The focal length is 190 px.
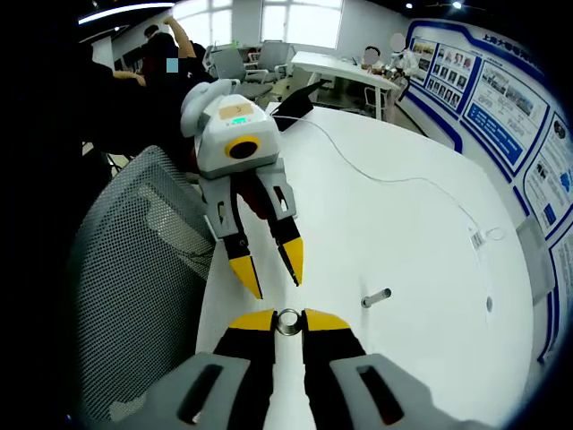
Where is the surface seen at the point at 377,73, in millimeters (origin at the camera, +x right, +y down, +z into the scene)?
(1099, -1862, 1644)

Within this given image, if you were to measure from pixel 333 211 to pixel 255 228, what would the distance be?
134 millimetres

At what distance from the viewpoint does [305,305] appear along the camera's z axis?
0.747 feet

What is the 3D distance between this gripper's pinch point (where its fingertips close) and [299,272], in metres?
0.056

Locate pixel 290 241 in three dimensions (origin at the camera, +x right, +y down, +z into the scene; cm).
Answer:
(0.0, 1.9, 18.0)

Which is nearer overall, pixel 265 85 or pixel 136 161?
pixel 136 161

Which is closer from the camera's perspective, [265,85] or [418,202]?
[418,202]

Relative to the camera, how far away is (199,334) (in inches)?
7.53

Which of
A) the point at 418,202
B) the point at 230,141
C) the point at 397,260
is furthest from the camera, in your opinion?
the point at 418,202

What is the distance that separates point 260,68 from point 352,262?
2.763 metres

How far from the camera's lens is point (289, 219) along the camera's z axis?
184 millimetres

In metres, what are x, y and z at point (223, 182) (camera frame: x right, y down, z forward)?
(-0.064, -0.038, 0.172)

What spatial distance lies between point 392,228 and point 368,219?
0.169 feet

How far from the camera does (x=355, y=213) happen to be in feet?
1.053

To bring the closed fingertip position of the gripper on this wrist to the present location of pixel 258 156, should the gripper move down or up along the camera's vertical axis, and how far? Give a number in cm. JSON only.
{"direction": "up", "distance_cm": 11.9}

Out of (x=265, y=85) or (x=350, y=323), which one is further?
(x=265, y=85)

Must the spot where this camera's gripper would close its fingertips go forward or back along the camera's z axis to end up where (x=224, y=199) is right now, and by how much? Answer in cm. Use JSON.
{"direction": "forward", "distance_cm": 4.5}

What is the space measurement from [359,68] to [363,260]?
8.537ft

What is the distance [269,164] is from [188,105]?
10.0cm

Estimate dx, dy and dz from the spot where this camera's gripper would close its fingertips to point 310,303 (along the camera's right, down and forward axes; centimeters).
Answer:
(2.2, 4.5, 10.5)

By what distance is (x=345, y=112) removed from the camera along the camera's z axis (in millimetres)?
591

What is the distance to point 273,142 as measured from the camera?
14.7 cm

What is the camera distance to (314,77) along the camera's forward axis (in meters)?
1.466

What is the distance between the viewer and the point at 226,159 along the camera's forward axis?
0.143 m

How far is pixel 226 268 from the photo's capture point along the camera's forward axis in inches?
9.75

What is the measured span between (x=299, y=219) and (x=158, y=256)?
21.8 centimetres

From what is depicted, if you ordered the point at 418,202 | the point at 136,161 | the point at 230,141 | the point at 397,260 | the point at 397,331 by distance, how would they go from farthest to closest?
the point at 418,202
the point at 397,260
the point at 397,331
the point at 136,161
the point at 230,141
